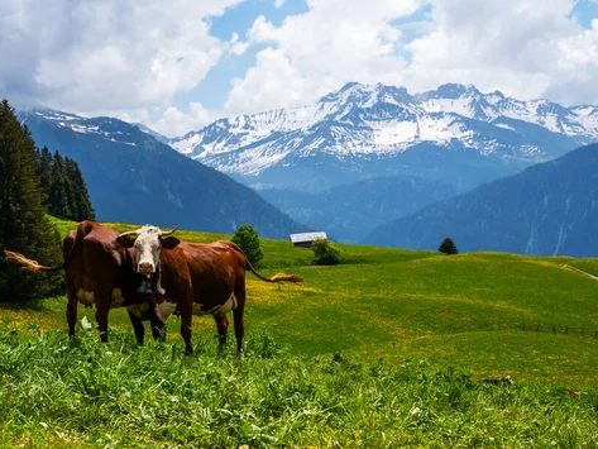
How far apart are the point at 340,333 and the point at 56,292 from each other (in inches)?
948

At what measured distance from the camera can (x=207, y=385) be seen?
7.40 metres

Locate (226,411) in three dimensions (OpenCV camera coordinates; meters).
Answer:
(-0.88, 2.28, 6.40)

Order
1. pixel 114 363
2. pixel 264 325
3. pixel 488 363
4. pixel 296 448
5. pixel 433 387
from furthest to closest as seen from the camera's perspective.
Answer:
pixel 264 325
pixel 488 363
pixel 433 387
pixel 114 363
pixel 296 448

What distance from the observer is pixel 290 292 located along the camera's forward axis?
58.1 metres

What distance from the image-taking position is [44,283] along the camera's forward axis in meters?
41.4

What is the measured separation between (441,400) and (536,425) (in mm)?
1542

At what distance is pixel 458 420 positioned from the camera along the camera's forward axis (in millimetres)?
7667

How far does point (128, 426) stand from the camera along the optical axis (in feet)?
19.7

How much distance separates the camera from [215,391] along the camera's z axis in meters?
7.07

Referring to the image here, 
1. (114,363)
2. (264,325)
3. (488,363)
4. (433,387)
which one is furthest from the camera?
(264,325)

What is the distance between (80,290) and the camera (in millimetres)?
11671

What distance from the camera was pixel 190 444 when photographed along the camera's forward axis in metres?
5.85

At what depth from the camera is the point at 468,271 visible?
76137mm

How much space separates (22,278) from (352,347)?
25.7 metres

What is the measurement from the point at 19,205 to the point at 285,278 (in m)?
31.2

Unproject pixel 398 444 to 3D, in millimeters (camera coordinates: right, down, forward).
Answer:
(1223, 2697, 6475)

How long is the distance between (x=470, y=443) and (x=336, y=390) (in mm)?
2306

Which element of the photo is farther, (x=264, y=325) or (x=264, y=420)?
(x=264, y=325)

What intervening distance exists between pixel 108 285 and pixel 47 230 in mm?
34974

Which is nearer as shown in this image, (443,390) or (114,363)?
(114,363)

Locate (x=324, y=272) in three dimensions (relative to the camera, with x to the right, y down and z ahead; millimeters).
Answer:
(3620, 6908, 75576)

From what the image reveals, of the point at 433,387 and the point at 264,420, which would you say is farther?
the point at 433,387
